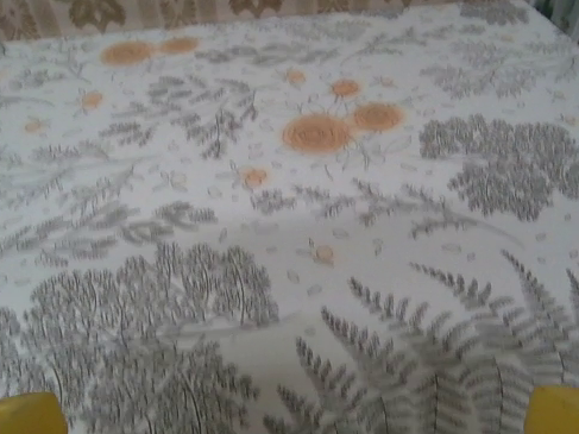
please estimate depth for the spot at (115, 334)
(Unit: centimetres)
approximately 18.8 centimetres
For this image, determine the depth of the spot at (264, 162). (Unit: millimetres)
approximately 264 millimetres
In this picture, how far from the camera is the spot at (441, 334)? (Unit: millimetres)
approximately 183 millimetres
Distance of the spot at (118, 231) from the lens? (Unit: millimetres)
approximately 229 millimetres
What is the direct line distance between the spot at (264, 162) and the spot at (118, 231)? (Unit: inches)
approximately 3.4 inches
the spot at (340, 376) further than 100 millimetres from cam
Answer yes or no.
yes
